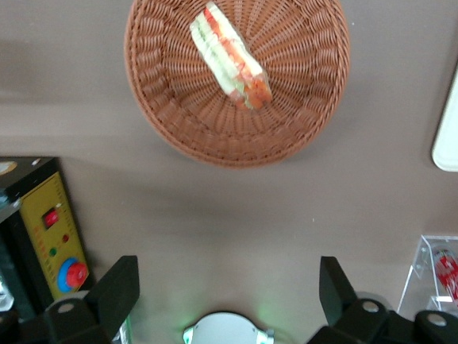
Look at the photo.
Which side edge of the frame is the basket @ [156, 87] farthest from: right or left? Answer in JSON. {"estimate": "right"}
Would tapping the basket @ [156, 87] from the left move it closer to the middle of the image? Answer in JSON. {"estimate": "yes"}
